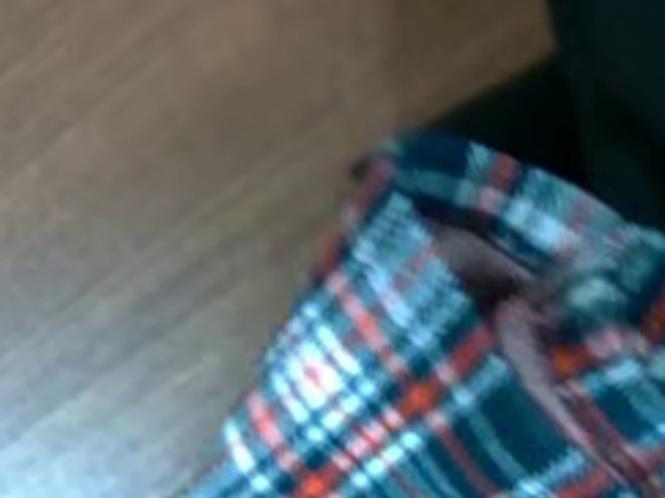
Input: The surface at (9, 214) is how far from the camera?
A) 29 centimeters B) 19 centimeters
Output: A)
Input: What is the depth separation between the surface at (387, 409) and the surface at (209, 80), the farther of the two?
A) 8 centimeters B) 4 centimeters C) 25 centimeters D) 14 centimeters
Output: A)
Input: what depth is the surface at (34, 436) at
A) 187 centimeters B) 54 centimeters C) 29 centimeters D) 100 centimeters
Output: C)
Input: distance from camera to the surface at (217, 332)?
A) 27 centimeters B) 16 centimeters C) 10 centimeters D) 45 centimeters
Output: A)
Input: Need to know if the surface at (647, 53) is further from the camera than the surface at (253, 307).
A) Yes B) No
Output: B)
Input: Say how far the surface at (209, 80) is from the surface at (9, 214).
A) 5 centimeters B) 8 centimeters C) 4 centimeters D) 2 centimeters
Output: B)
